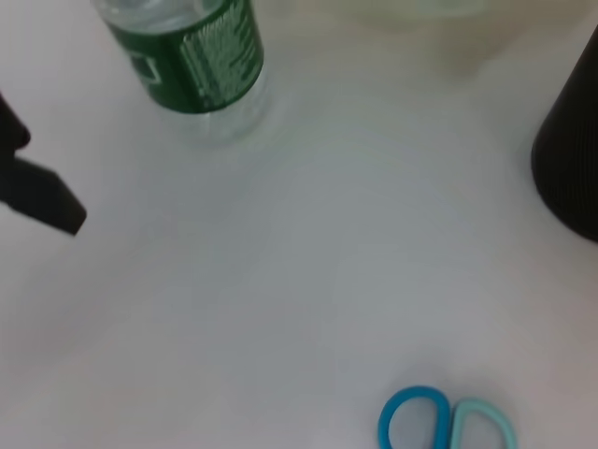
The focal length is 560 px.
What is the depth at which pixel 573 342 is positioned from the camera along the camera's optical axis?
228mm

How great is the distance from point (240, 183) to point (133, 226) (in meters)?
0.05

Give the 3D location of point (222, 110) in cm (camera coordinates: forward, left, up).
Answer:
(25.4, 3.7, 5.2)

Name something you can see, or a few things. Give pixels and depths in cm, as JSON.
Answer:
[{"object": "bottle", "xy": [188, 56], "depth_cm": 21.9}]

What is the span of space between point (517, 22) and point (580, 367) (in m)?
0.17

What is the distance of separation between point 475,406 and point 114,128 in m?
0.21

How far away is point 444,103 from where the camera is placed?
0.27 m

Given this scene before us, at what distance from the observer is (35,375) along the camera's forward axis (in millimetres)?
244

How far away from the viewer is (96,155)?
0.922 feet

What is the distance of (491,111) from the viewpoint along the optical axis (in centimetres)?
26.9

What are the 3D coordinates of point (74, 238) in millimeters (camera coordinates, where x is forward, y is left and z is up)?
(265, 107, -6)

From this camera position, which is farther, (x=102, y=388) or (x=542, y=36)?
(x=542, y=36)

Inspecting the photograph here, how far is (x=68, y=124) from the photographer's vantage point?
11.39 inches

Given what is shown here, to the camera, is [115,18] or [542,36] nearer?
[115,18]

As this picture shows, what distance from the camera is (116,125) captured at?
0.940 feet

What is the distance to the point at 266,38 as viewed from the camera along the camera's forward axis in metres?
0.30
